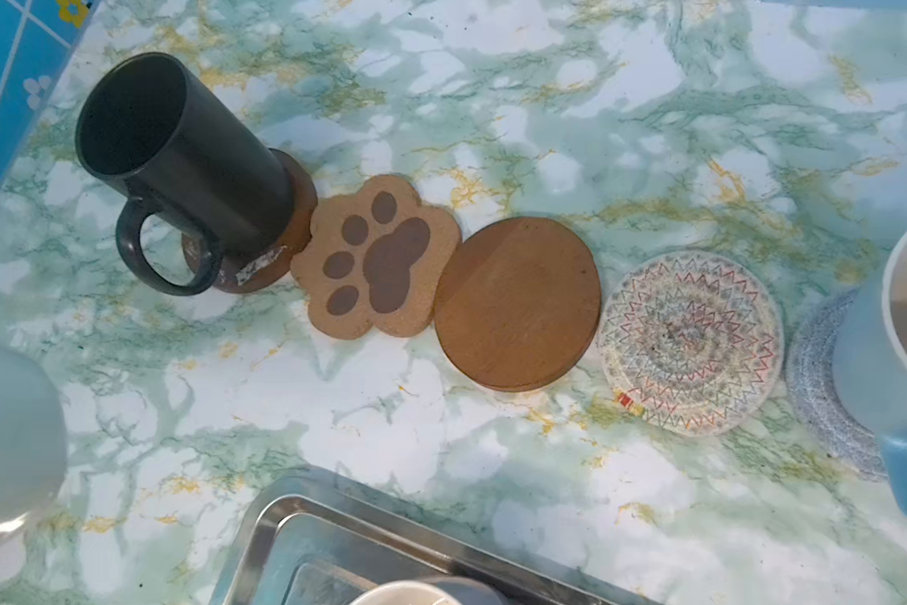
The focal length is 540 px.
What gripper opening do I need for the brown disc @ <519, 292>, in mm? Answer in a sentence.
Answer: It's about 109 mm across.
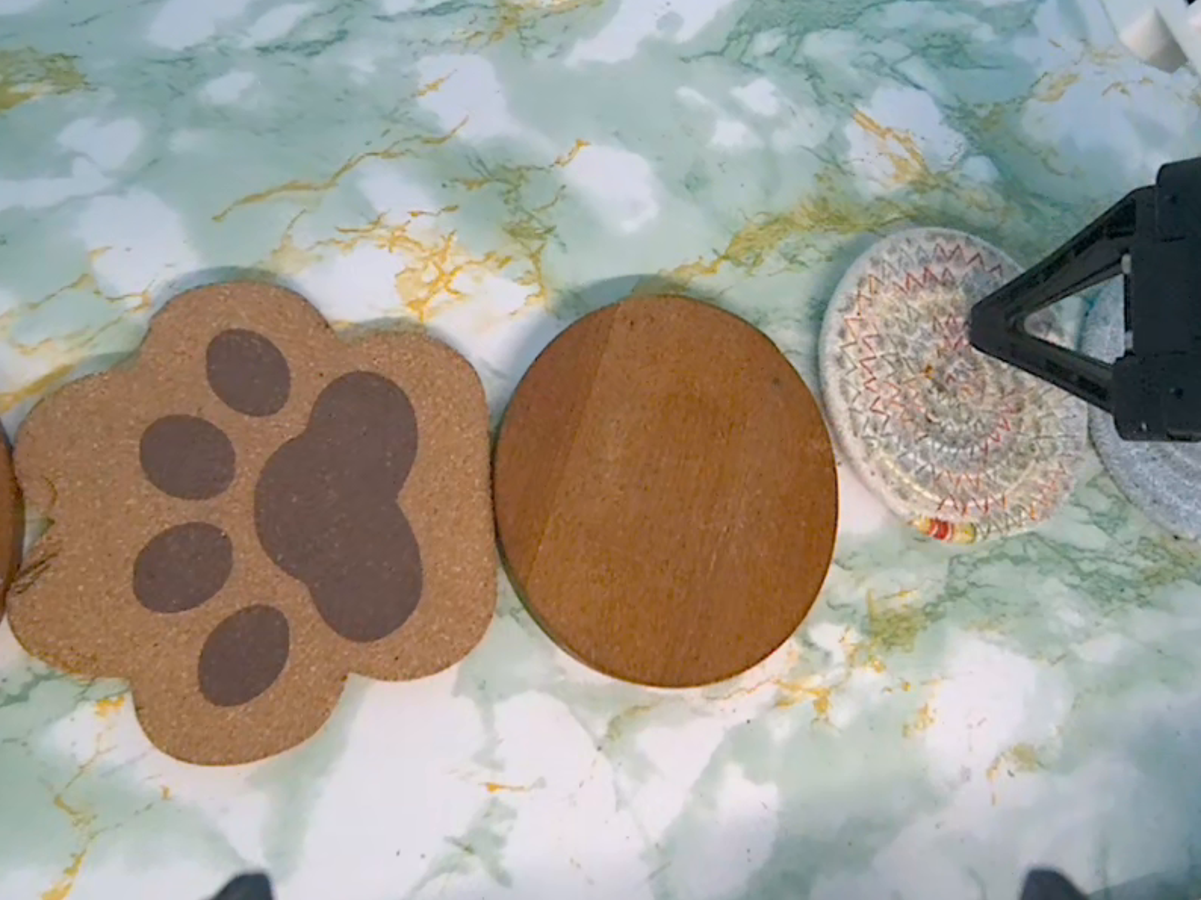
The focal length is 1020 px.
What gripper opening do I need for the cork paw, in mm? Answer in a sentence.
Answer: It's about 115 mm across.
